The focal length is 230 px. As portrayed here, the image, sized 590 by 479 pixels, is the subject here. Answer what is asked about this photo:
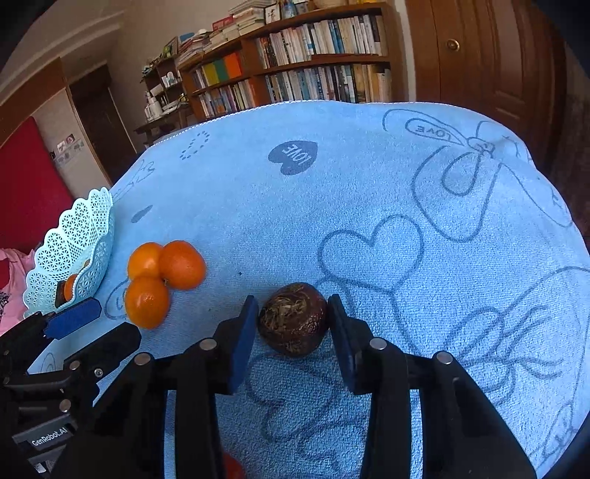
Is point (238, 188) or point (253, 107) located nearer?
point (238, 188)

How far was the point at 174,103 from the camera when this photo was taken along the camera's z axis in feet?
5.392

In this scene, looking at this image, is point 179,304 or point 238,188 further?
point 238,188

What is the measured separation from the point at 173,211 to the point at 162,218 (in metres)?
0.016

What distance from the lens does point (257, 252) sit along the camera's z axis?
172 mm

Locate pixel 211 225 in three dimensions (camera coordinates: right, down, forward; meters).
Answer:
(-0.077, -0.016, 0.205)

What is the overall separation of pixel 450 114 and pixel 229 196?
0.352 metres

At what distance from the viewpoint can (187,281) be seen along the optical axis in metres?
0.149

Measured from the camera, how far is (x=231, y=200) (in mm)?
225

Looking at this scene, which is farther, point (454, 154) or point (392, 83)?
point (392, 83)

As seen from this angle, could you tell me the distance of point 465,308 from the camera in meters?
0.106

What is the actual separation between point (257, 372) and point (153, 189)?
0.311 m

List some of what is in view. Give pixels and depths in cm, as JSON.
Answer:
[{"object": "dark fruit", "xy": [293, 318], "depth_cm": 10.6}]

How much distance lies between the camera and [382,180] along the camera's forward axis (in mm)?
196

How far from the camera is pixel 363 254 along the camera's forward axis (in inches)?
5.84

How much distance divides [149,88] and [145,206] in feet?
9.301

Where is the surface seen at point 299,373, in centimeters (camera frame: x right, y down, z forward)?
(0.3, 7.1, 10.9)

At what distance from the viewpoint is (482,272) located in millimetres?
116
